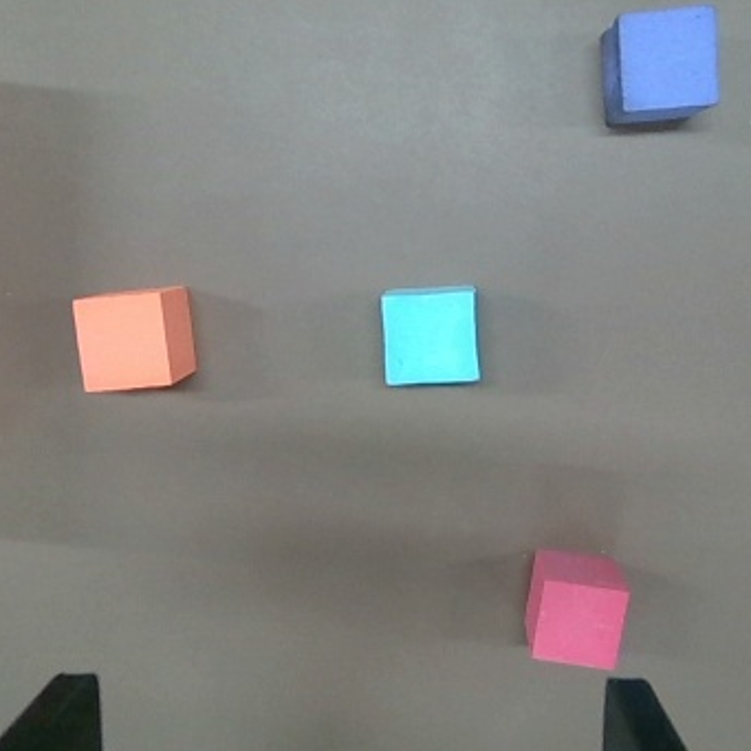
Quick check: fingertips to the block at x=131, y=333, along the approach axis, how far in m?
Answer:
0.403
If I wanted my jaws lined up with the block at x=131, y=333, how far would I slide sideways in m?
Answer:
0.174 left
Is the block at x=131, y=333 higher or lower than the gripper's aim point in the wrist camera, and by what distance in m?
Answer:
0.054 up
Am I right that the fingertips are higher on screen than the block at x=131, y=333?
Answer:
no
